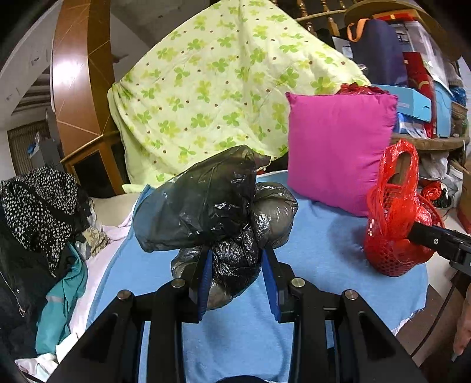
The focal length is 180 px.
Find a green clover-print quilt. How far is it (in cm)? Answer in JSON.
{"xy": [206, 92], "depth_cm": 94.8}
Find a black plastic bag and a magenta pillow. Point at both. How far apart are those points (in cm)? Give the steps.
Black plastic bag: pixel (205, 205), depth ≈ 9.7 cm
Magenta pillow: pixel (339, 136), depth ≈ 41.4 cm
Difference across the image ≈ 35.3 cm
Depth difference = 41.4 - 9.7 = 31.7 cm
Straight-line distance = √(difference across the image² + depth difference²) = √(35.3² + 31.7²) = 47.4 cm
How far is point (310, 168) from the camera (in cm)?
53.3
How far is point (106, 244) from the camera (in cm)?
64.4
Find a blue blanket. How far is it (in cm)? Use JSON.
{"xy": [239, 338], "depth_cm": 27.1}
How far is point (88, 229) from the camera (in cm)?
63.9
